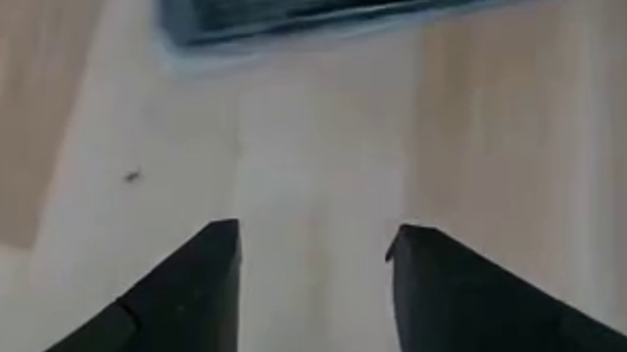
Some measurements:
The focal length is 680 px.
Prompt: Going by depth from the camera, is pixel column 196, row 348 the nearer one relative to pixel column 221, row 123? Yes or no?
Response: Yes

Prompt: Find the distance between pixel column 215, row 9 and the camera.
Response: 18.1 centimetres

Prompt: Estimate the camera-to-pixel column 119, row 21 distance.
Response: 18.0 centimetres

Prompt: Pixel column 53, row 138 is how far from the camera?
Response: 16.9 centimetres

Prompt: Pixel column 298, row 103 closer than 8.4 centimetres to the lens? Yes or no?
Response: No

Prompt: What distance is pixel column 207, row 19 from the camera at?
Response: 18.0 centimetres

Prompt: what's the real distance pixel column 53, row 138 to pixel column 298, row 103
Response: 6.4 centimetres

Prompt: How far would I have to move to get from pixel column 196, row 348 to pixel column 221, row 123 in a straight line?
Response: 10.7 centimetres

